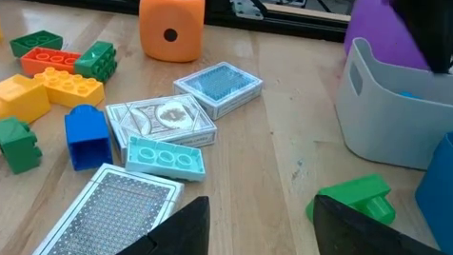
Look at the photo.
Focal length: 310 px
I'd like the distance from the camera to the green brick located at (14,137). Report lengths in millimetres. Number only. 231
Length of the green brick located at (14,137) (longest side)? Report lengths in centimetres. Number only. 4.4
